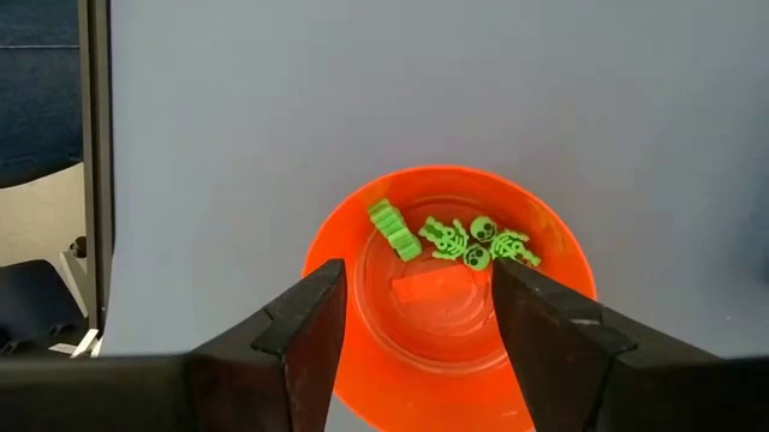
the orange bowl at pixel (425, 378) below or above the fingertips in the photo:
below
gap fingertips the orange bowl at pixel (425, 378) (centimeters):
10.8
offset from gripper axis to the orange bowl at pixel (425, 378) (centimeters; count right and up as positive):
(1.1, -9.0)
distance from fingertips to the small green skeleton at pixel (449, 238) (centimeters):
7.7
